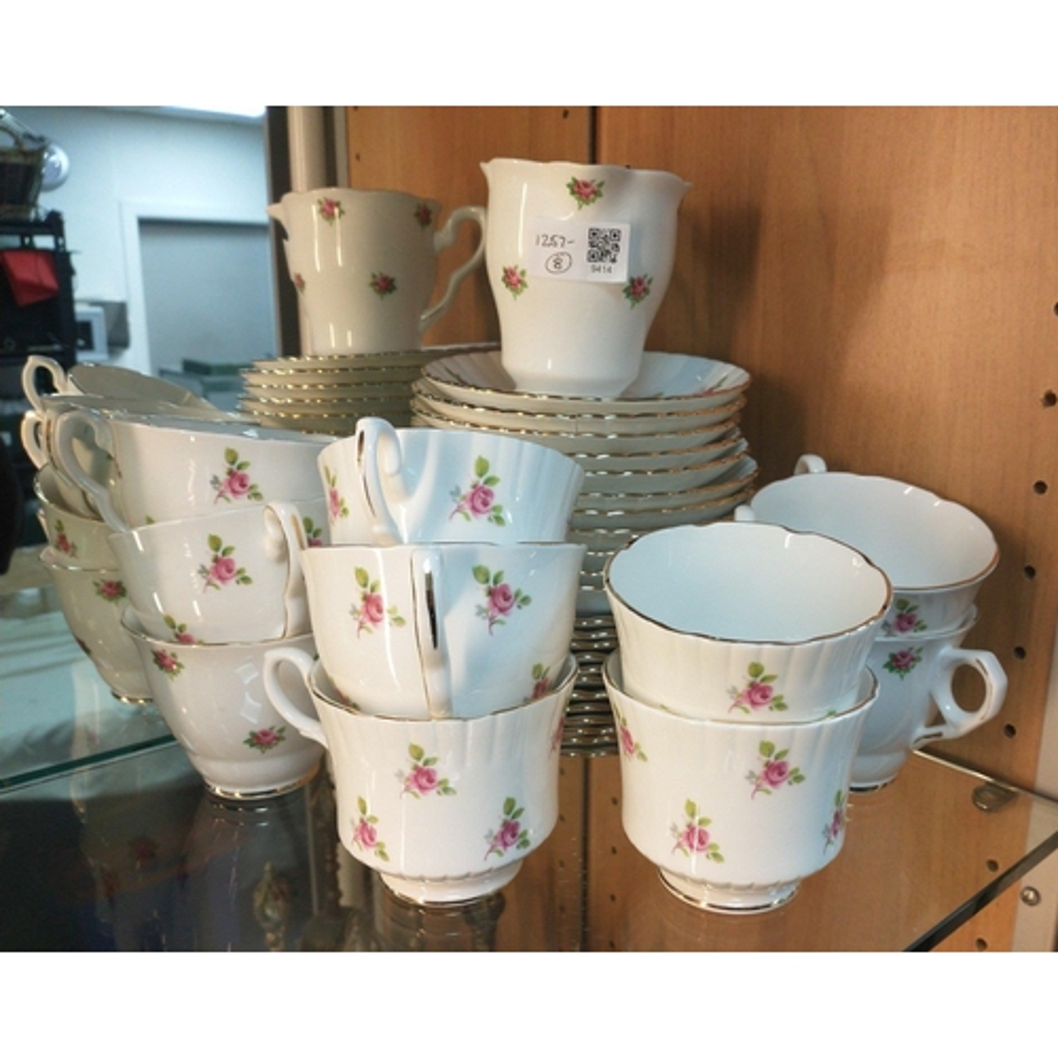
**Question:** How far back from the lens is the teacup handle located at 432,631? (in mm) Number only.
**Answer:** 472

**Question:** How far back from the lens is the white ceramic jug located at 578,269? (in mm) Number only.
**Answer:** 568

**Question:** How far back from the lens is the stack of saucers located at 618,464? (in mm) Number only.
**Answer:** 570

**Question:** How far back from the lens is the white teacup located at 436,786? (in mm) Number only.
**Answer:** 487

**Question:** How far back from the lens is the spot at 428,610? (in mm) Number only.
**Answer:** 470

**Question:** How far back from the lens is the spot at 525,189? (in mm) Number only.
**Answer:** 567

